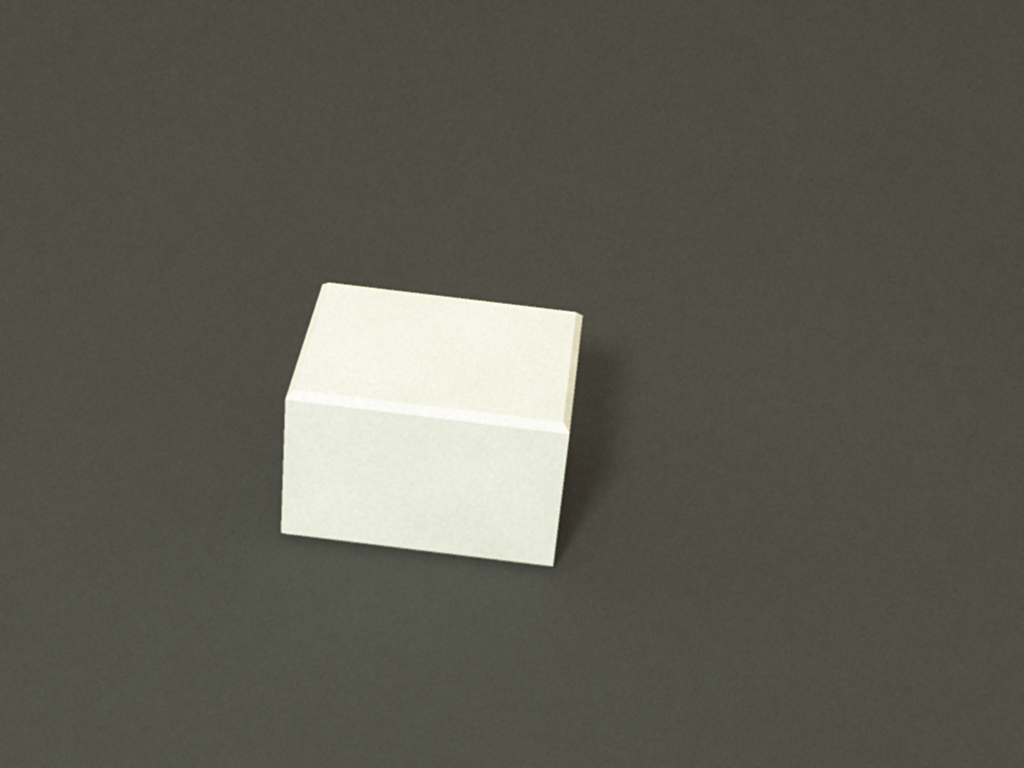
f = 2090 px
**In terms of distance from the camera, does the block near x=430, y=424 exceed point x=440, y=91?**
No

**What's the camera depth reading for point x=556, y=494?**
34.1 cm

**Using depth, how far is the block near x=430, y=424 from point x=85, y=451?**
6.9 cm

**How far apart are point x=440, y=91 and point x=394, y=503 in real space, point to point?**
17.9 cm

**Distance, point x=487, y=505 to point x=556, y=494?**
1.2 cm

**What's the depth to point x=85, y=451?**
36.7 cm

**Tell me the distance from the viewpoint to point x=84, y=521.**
35.0 cm

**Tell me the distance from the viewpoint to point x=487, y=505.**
34.3 cm

